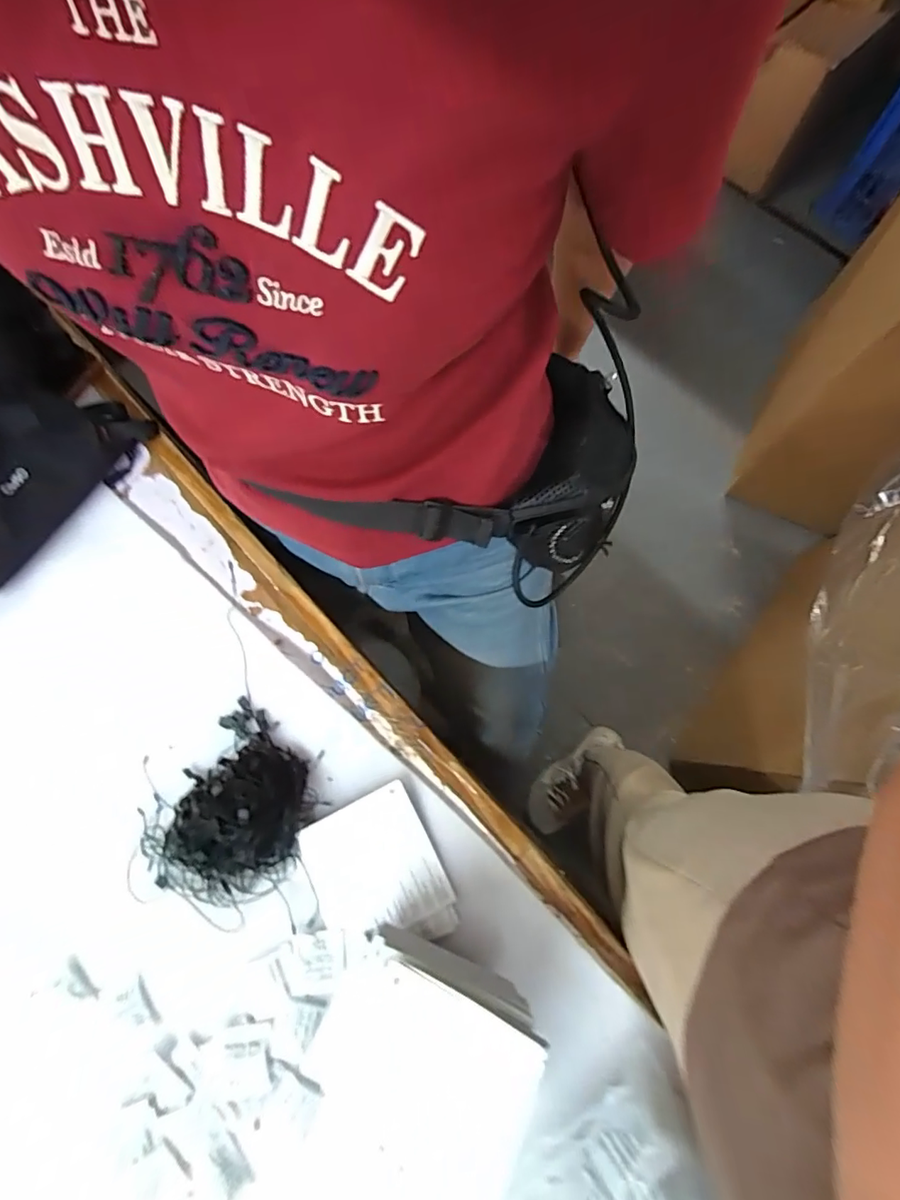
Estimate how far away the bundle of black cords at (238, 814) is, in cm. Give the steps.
Edges: (289, 745), (160, 889)
Physical span ≈ 15.0 cm
Apparent span = √((289 - 160)² + (889 - 745)²) = 193 px
Focal length ≈ 520 px
Depth = focal length · physical span / apparent span = 520 · 15.0 / 193 = 40.4 cm
